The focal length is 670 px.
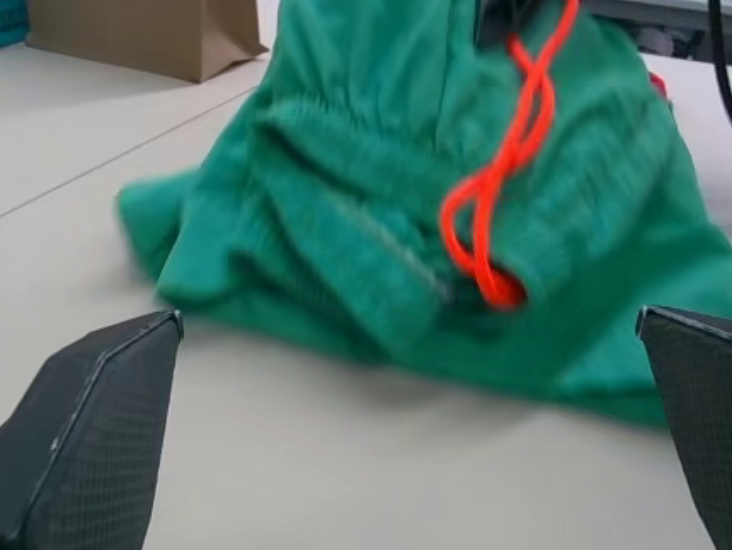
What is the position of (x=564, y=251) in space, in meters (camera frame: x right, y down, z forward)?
(0.070, -0.008, 0.242)

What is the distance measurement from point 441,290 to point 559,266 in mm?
42

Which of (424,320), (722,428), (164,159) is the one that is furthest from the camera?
(164,159)

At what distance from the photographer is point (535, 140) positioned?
248 mm

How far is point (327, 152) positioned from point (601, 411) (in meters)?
0.136

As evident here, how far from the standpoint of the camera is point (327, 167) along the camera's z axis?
254 mm

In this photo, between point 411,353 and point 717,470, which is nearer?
point 717,470

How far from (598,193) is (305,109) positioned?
0.114 meters

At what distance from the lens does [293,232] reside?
0.248m

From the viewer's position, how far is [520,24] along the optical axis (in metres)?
0.267

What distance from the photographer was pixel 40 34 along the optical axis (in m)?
0.607

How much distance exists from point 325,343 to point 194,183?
8.8 centimetres

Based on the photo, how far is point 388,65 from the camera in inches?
10.38

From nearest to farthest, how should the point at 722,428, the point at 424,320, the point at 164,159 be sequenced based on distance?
the point at 722,428 → the point at 424,320 → the point at 164,159

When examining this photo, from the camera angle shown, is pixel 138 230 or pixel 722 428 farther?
pixel 138 230

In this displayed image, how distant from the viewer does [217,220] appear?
266 millimetres

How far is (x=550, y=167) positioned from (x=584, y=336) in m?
0.064

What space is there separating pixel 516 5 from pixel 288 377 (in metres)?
0.169

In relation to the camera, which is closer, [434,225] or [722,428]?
[722,428]

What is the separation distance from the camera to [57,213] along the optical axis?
1.114 ft

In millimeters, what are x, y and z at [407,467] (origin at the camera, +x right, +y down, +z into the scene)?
(13, 60, 210)

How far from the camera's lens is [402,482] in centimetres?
20.5

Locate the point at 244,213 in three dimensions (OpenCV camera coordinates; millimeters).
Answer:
(-48, -24, 262)
